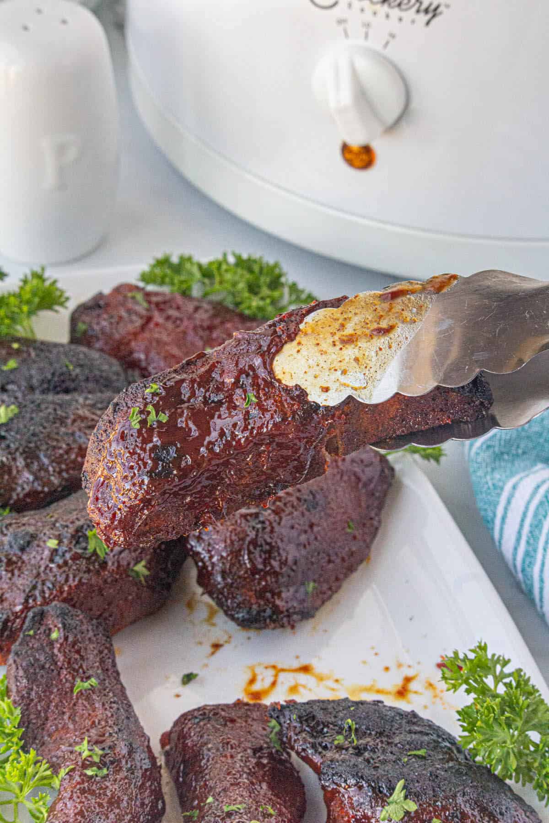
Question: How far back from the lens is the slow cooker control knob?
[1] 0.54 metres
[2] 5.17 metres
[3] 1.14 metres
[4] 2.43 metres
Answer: 1

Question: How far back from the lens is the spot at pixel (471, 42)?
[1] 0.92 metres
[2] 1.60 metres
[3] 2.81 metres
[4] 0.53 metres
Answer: 4

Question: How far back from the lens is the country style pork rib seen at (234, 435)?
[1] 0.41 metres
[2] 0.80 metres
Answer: 1

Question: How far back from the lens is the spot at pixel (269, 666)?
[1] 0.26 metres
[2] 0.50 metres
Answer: 2

